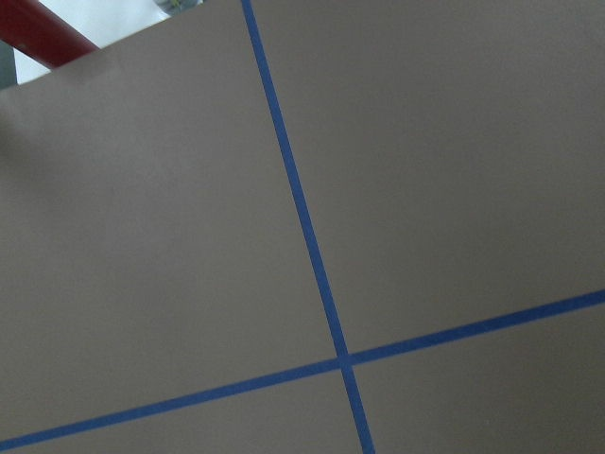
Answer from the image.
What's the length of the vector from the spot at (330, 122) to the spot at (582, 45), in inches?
8.7 inches
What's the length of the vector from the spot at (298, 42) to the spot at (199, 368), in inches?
12.7 inches
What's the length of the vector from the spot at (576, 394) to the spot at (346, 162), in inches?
10.2 inches
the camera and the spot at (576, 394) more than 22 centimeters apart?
Yes.
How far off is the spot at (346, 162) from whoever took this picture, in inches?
Roughly 15.7 inches.
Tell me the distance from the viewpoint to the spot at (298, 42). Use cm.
42.8 centimeters.
